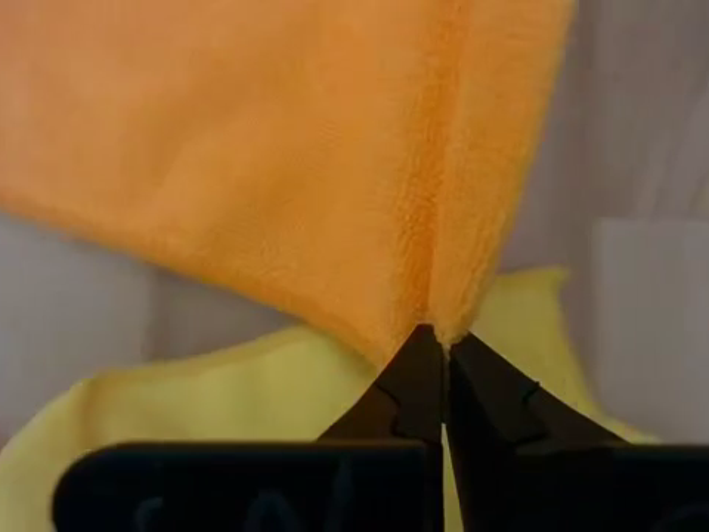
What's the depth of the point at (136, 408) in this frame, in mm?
139 millimetres

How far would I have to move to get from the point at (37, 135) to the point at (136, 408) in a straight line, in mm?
84 millimetres

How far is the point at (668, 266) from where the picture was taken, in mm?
145 millimetres

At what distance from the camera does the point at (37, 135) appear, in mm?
148 millimetres

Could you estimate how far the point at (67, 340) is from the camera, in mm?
146 millimetres

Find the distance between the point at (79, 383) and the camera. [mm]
140 millimetres

